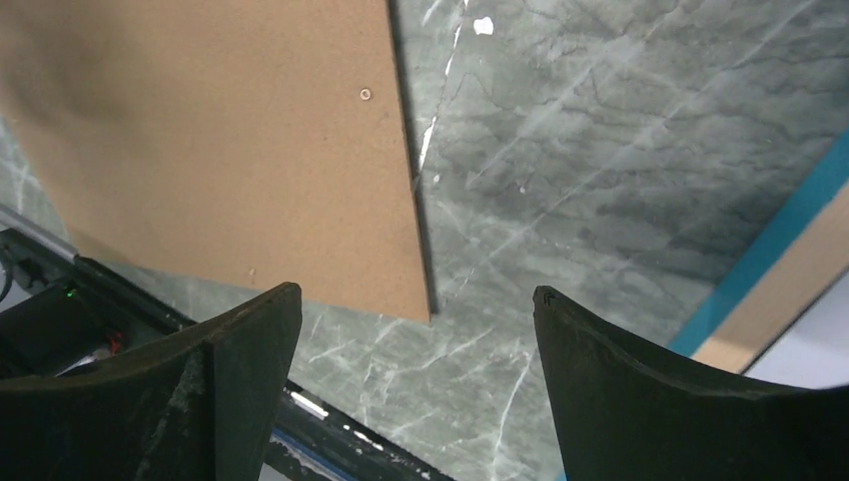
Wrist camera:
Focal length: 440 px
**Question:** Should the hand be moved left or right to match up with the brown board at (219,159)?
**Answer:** Left.

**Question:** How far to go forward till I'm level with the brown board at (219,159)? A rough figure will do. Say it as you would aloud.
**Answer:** Ten centimetres.

